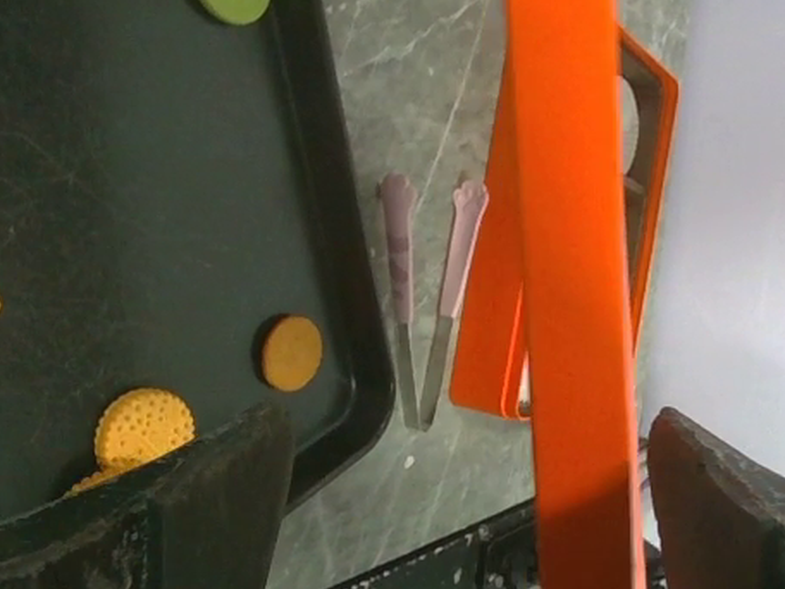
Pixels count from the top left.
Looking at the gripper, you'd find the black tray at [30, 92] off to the left in this shot.
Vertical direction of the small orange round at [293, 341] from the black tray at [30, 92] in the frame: down
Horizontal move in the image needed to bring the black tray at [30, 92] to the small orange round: right.
